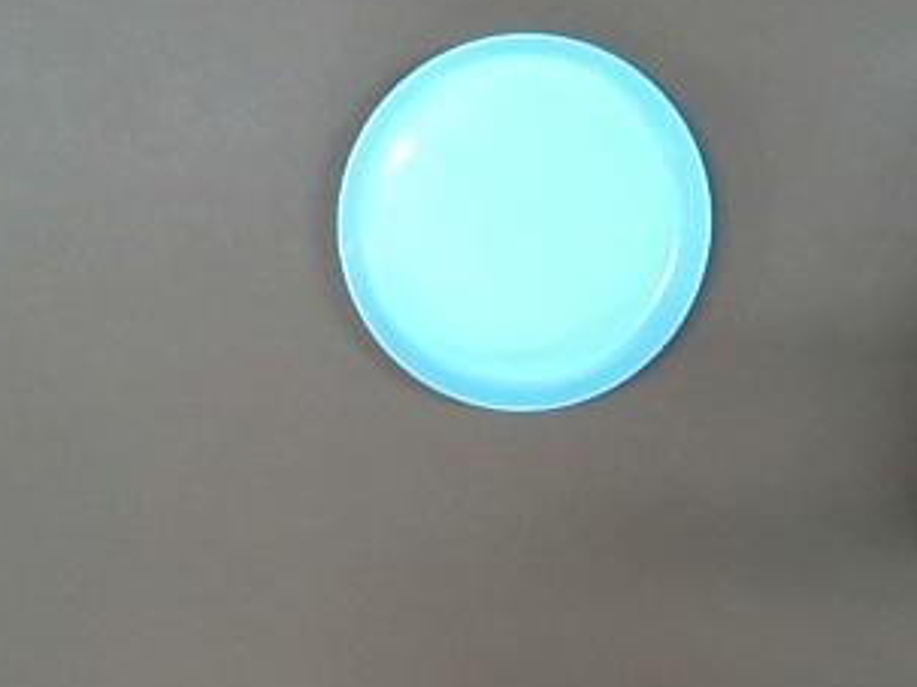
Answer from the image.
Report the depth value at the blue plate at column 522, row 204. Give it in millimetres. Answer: Depth: 593 millimetres.
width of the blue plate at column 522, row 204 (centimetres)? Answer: About 18 centimetres.
